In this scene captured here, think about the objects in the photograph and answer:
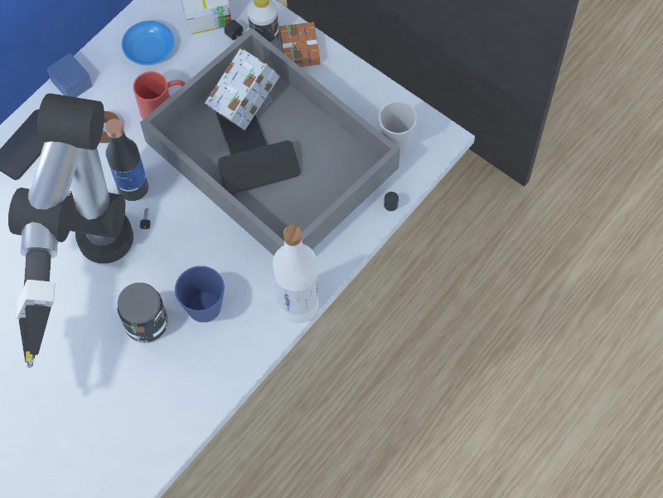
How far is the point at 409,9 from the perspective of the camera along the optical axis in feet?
9.55

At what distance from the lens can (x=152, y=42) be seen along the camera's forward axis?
2.61m

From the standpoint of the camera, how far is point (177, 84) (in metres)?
2.49

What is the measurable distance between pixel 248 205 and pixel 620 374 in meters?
1.04

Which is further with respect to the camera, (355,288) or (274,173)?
(355,288)

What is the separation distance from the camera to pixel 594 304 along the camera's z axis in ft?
9.97

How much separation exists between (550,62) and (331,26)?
73.1 cm

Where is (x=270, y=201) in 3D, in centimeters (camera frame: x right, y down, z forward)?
(-11.7, -9.1, 245.4)

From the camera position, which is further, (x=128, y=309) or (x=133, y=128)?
(x=133, y=128)

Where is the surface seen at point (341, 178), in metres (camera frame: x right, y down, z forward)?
(0.018, -0.137, 2.474)

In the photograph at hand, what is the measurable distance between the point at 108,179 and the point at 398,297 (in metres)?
0.86

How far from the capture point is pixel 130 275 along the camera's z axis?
2394mm

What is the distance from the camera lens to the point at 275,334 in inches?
92.18

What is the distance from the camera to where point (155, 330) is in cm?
230.0

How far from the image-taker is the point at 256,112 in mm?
2506

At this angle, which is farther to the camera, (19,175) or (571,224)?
(571,224)

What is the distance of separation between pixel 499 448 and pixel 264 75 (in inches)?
40.58
